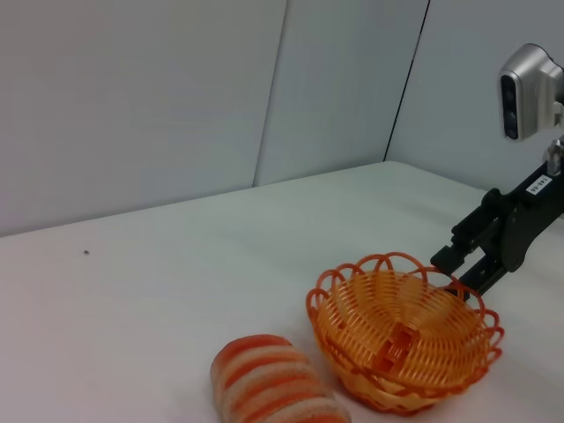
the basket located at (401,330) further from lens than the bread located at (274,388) Yes.
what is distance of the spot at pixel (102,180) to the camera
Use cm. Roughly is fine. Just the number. 50
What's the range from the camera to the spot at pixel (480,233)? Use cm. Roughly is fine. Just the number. 41
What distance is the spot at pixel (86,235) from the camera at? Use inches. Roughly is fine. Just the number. 19
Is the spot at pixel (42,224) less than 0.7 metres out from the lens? Yes.
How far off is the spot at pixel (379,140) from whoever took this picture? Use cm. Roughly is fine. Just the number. 92
